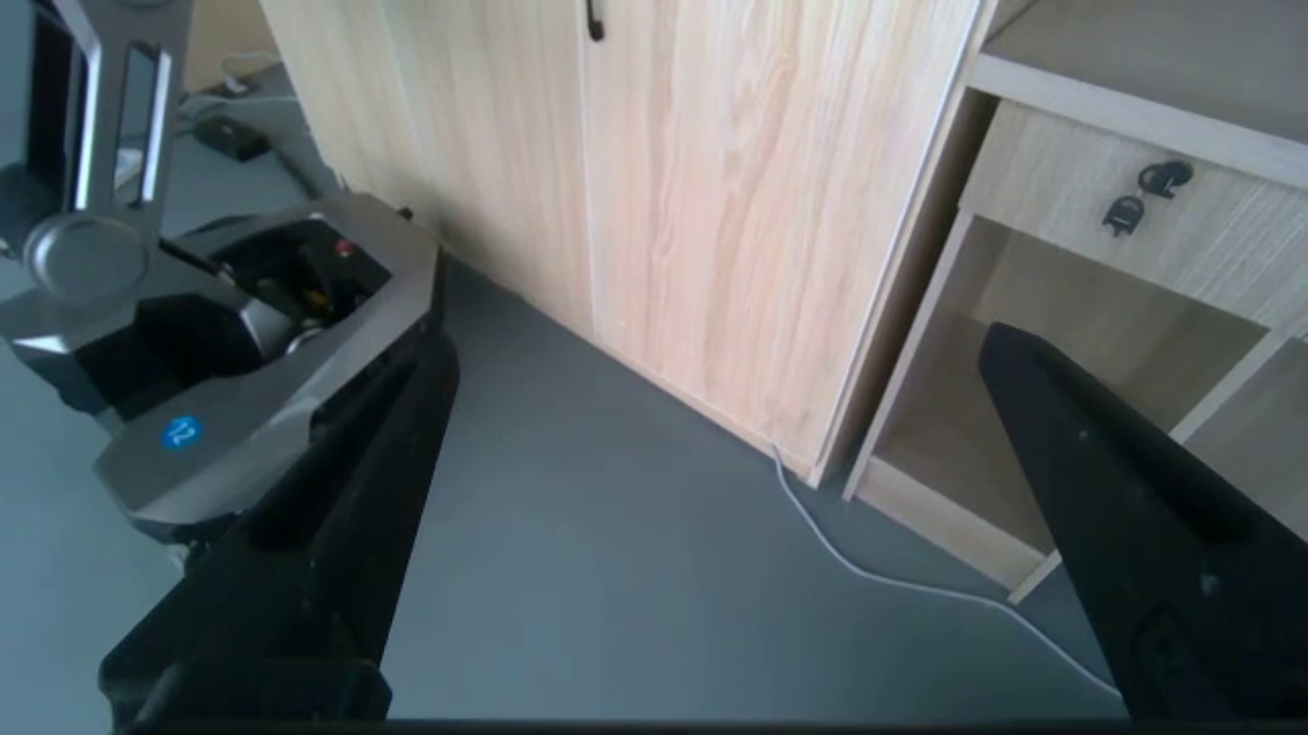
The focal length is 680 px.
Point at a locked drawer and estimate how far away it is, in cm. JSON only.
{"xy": [1200, 231], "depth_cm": 52.8}
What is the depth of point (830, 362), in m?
0.826
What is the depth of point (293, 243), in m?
1.043
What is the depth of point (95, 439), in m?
1.027
